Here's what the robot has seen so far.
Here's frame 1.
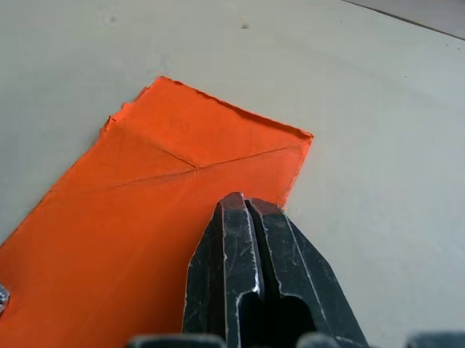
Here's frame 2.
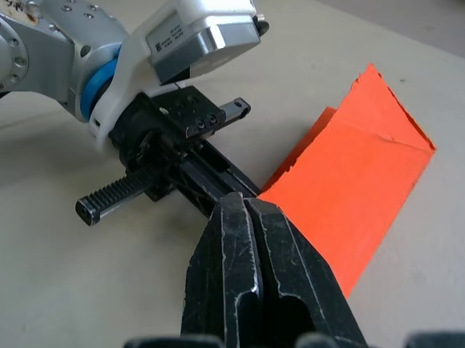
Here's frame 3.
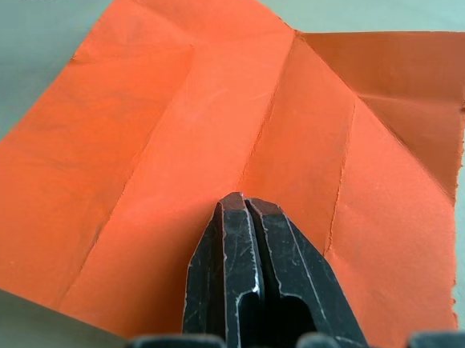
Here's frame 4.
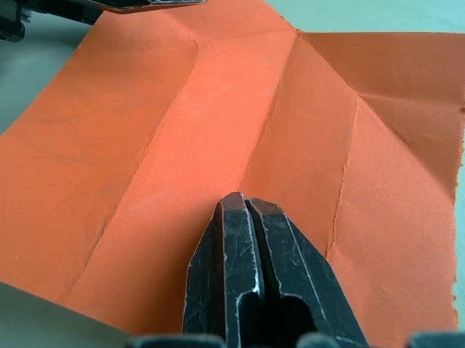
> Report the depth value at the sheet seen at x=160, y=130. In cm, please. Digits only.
11.2
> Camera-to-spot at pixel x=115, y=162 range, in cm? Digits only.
10.4
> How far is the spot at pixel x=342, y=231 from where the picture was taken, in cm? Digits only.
10.0
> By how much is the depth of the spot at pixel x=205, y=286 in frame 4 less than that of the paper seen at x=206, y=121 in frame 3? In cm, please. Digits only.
5.8
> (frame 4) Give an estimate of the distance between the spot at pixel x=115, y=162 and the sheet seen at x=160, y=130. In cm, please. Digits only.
2.0
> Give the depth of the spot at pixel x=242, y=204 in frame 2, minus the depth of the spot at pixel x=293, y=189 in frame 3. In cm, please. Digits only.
-2.7
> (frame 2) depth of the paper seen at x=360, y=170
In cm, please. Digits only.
16.4
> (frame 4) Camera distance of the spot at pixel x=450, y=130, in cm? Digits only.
12.3
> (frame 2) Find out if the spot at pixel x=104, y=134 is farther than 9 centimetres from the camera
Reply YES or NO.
YES
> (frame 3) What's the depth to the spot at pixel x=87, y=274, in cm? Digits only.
8.6
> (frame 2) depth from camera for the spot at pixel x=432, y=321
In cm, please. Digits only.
14.7
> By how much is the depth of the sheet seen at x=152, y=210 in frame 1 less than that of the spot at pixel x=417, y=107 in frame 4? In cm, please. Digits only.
2.0
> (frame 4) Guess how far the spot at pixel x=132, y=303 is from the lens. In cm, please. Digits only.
8.4
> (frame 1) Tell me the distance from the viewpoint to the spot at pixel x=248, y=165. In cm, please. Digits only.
12.1
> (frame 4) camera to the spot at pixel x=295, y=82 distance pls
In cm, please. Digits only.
13.7
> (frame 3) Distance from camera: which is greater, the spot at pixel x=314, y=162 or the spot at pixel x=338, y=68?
spot at pixel x=338, y=68
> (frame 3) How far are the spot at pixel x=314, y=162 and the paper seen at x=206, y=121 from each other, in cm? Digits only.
4.3
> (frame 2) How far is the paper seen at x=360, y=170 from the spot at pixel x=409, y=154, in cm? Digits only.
4.2
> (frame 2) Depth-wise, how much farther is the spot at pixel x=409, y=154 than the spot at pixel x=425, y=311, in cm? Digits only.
3.4
